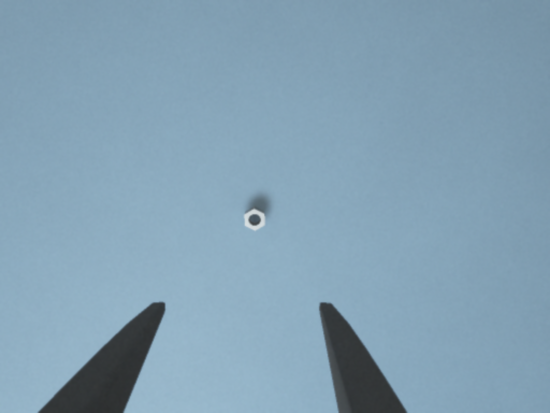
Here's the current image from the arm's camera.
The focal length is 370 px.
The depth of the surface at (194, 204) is 243 mm.
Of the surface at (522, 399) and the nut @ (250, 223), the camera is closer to the nut @ (250, 223).
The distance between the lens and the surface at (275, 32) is 215 mm.
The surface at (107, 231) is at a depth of 247 mm.
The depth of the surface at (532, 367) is 289 mm.
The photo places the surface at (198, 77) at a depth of 220 mm.
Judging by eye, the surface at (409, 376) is 288 mm from the camera.
